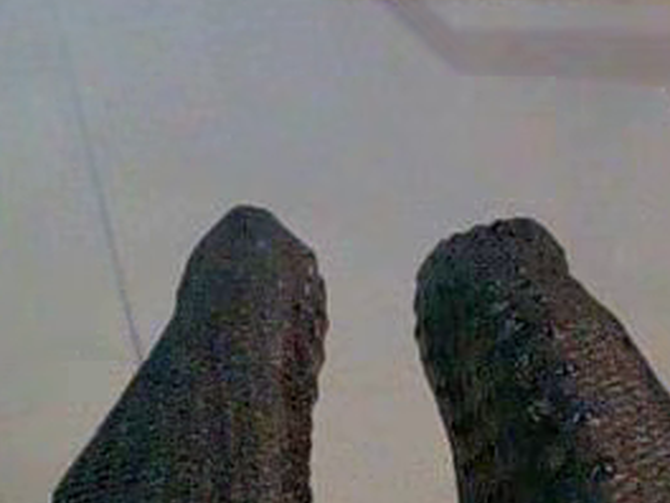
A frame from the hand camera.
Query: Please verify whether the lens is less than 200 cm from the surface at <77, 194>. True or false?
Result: True
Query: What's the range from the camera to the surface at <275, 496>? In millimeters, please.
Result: The camera is 66 mm from the surface at <275, 496>.
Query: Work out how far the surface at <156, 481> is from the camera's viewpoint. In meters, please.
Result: Approximately 0.07 m.
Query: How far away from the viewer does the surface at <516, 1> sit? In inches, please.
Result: 18 in, roughly.
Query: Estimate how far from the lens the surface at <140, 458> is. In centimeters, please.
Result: I'd say 7 cm.
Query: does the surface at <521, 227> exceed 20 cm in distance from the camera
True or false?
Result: False
